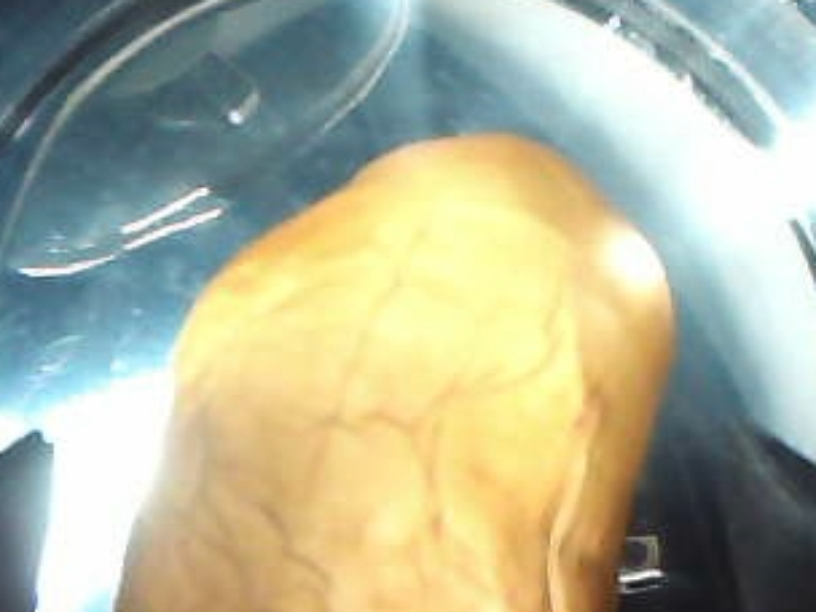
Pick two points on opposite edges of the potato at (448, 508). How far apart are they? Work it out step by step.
True span ≈ 4.2 cm
Opposite edges: (165, 452), (620, 543)
Span in pixels = √((620 - 165)² + (543 - 452)²) = 464 px
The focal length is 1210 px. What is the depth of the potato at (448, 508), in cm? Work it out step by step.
Depth = focal length · true span / span in pixels = 1210 · 4.2 / 464 = 11.0 cm
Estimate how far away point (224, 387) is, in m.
0.11
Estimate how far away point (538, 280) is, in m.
0.11
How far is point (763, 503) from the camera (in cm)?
11.4
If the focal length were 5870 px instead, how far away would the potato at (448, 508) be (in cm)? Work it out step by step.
Depth = focal length · true span / span in pixels = 5870 · 4.2 / 464 = 53.1 cm
